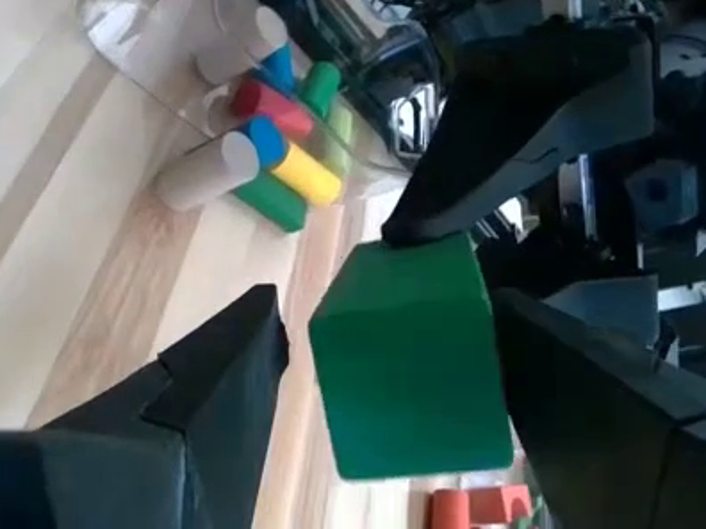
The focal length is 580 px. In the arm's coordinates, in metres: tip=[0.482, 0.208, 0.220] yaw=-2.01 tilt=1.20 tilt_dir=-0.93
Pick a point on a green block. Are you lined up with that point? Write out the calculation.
Green block: at (402, 326)
Where the gripper would land if lowered straight down: (391, 311)
Offset right in the picture: about -0.009 m
Offset up in the picture: about -0.007 m
Picture right, in the arm's axes = (cos(yaw), sin(yaw)) = (cos(-2.01), sin(-2.01)) = (-0.425, -0.905)
Picture up, in the arm's axes = (-sin(yaw), cos(yaw)) = (0.905, -0.425)
Move = offset right * picture right + offset up * picture up = -0.009 * (-0.425, -0.905) + (-0.007) * (0.905, -0.425) = (-0.003, 0.011) m
Goal = tip + move = (0.482, 0.208) + (-0.003, 0.011) = (0.479, 0.219) m
Distance to move = sqrt((-0.003)^2 + 0.011^2) = 0.011 m
Lined up (within 0.02 m)? 0.011 < 0.02, so yes
